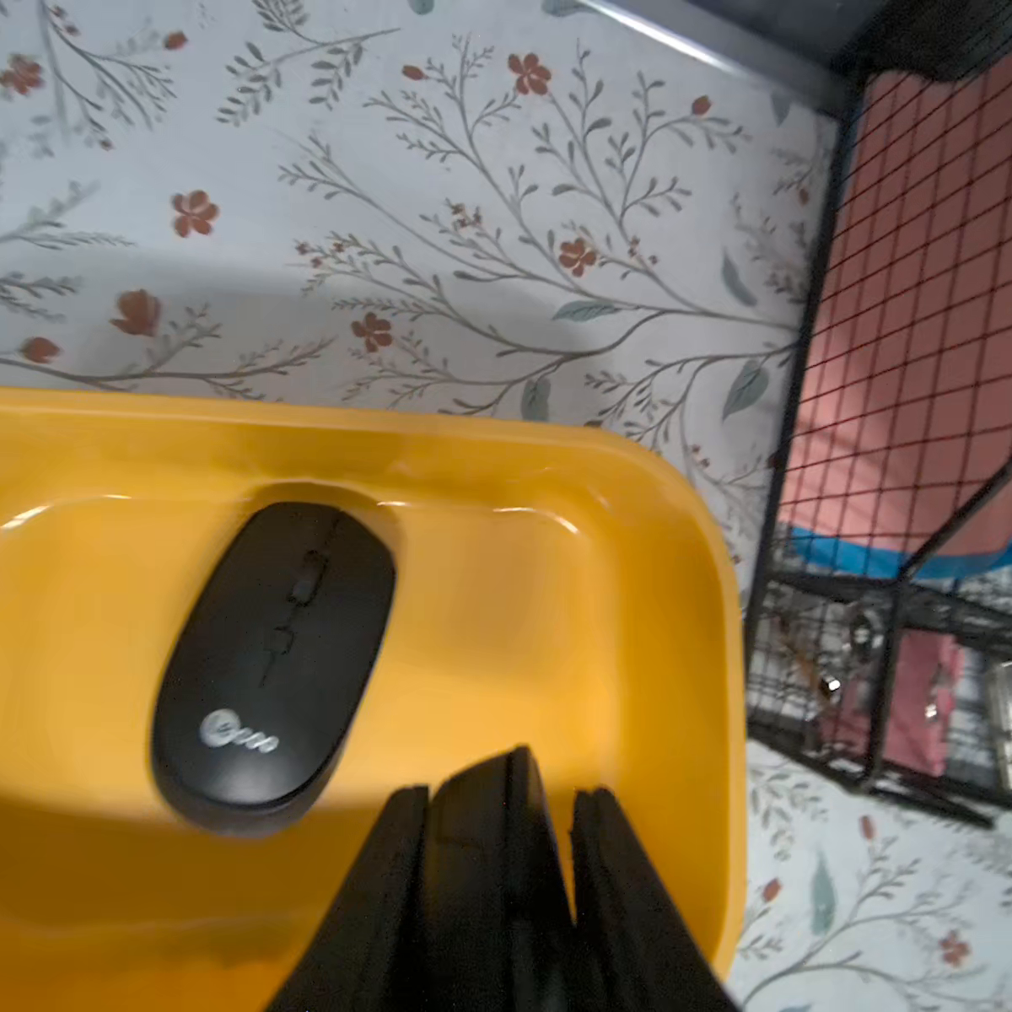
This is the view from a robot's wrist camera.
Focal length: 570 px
Q: Depth of the black mouse from the viewer?
A: Close to 17.2 cm.
Q: Jaw opening for the black mouse?
A: 5.6 cm
